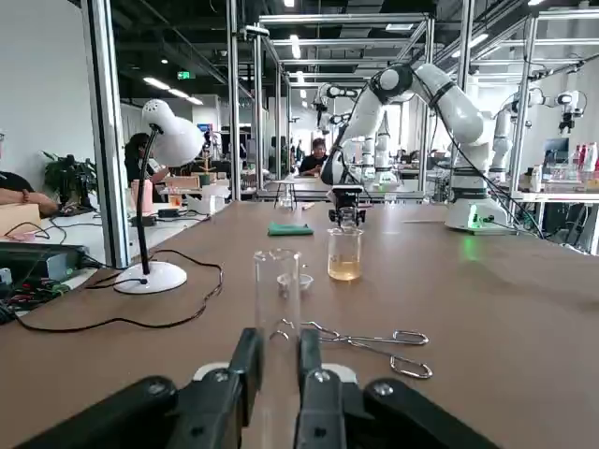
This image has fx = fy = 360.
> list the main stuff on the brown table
clear glass vessel, beaker of amber liquid, metal tongs, small white dish, green item, white lamp-like thing, cable, white robot arm
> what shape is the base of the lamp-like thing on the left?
round, flat disc
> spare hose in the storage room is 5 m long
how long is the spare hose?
The spare hose is 5 m long.
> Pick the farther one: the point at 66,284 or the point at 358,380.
point at 66,284
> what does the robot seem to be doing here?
Looks like a lab-style task, with the gripper holding a clear glass vessel near a beaker of liquid.
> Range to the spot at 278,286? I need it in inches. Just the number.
5.5
